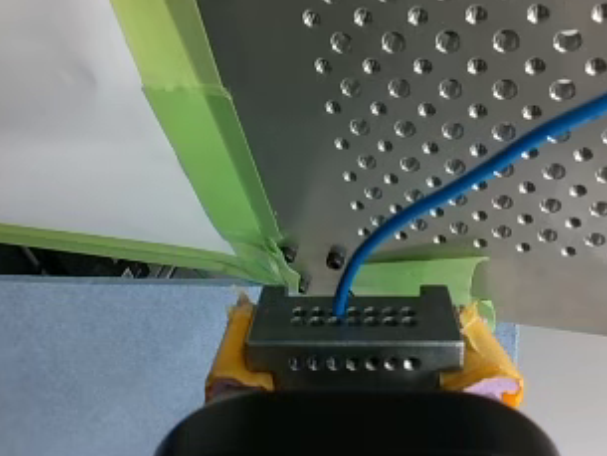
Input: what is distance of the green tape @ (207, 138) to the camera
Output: 301 millimeters
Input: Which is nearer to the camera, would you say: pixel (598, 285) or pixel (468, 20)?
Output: pixel (468, 20)
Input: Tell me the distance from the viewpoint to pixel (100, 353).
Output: 467 millimeters
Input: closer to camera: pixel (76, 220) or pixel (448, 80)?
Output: pixel (448, 80)
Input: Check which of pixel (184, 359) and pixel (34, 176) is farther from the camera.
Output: pixel (184, 359)
